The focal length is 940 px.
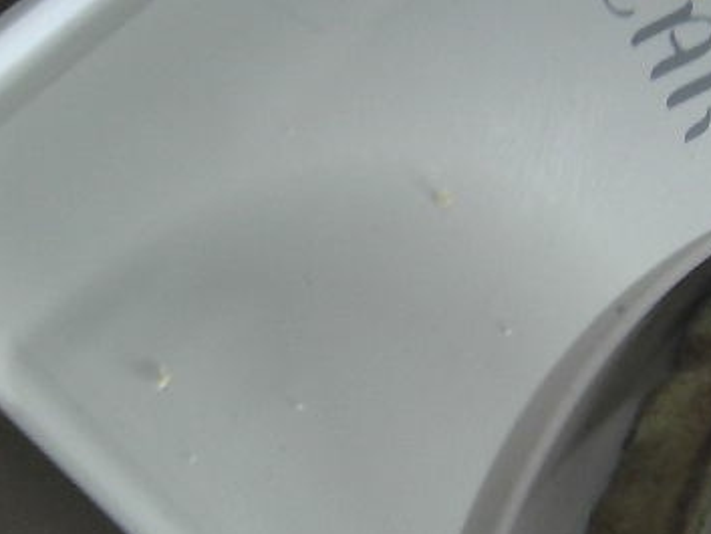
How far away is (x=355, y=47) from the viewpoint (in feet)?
0.740

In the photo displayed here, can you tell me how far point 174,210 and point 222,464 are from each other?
0.195ft

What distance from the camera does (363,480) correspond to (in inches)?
9.16

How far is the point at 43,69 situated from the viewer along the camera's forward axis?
19.1 centimetres

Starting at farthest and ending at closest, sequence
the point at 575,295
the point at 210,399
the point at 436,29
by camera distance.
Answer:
the point at 575,295 > the point at 436,29 > the point at 210,399

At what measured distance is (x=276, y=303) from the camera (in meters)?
0.220

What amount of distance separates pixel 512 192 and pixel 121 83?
10.4cm

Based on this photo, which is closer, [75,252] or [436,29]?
[75,252]

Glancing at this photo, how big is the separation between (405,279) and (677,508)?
9.7 cm

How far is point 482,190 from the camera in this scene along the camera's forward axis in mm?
244

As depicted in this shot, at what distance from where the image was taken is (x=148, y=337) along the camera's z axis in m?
0.207

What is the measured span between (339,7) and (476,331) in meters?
0.089

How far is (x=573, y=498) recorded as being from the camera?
0.166 metres

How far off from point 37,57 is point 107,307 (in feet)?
0.175

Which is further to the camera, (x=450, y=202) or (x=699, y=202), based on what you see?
(x=699, y=202)

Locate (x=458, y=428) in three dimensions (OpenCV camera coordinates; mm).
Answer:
(27, 42, 245)

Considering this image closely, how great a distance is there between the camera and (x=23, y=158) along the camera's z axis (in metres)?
0.193

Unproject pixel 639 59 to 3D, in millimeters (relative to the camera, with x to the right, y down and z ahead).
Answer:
(79, -58, 264)

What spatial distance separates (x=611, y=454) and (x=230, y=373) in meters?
0.089

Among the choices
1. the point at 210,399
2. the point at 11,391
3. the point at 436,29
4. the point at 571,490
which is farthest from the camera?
the point at 436,29

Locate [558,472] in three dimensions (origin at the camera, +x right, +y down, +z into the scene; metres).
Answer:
(0.036, 0.036, 0.165)

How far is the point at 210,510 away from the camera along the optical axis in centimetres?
21.5
